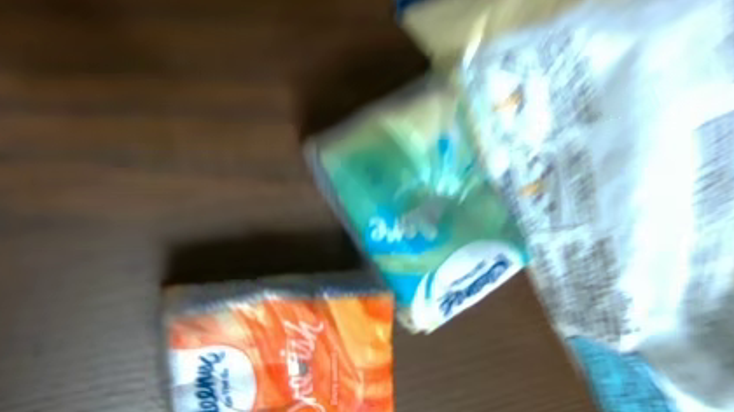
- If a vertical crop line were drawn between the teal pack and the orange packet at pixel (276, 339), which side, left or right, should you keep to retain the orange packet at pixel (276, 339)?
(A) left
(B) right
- (A) left
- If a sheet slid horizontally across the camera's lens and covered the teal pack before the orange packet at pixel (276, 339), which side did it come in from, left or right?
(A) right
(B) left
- (A) right
